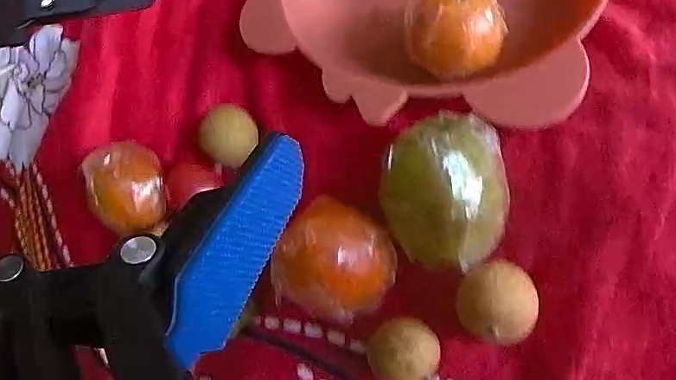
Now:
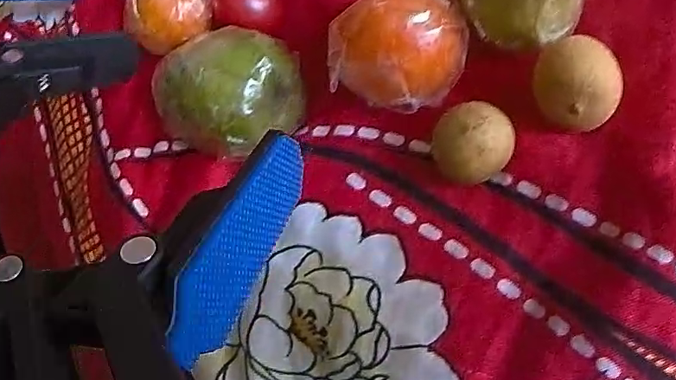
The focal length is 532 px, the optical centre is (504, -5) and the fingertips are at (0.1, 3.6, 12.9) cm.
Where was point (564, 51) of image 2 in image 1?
[484, 280]
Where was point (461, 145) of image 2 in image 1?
[390, 363]
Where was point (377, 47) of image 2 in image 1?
[311, 276]
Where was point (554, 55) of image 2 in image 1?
[474, 284]
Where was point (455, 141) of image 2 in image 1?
[385, 358]
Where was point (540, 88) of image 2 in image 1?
[462, 309]
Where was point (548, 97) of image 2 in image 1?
[469, 317]
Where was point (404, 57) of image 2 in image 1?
[337, 284]
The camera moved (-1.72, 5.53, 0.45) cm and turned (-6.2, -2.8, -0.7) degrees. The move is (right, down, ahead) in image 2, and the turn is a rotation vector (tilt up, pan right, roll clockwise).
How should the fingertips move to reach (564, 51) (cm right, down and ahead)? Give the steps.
In image 1: (484, 280)
Lens distortion: too large to triangulate
Estimated depth ~ 15.0 cm
Right of the camera = (x - centre x) * depth / focal length = (564 - 504) * 15.0 / 532 = 1.7 cm
Down from the camera = (y - centre y) * depth / focal length = (51 - (-5)) * 15.0 / 532 = 1.6 cm
Offset = (right, down, depth) - fingertips = (1.7, 1.6, 15.0) - (0.1, 3.6, 12.9) = (1.6, -2.0, 2.1) cm
Is that point where the fingertips would close? no
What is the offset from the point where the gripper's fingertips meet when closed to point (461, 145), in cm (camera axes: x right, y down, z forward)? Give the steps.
In image 1: (390, 363)
Lens distortion: too large to triangulate
Estimated depth ~ 14.0 cm
Right of the camera ~ -1.2 cm
Down from the camera ~ 4.1 cm
Offset = (right, down, depth) - fingertips = (-1.2, 4.1, 14.0) - (0.1, 3.6, 12.9) = (-1.3, 0.5, 1.1) cm
Is that point where the fingertips would close? maybe
